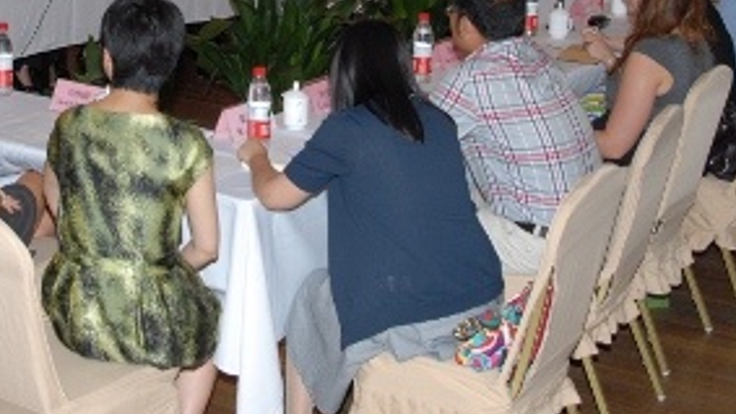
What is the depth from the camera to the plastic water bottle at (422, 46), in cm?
497.3
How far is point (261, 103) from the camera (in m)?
4.094
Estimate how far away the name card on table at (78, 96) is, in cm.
439.1
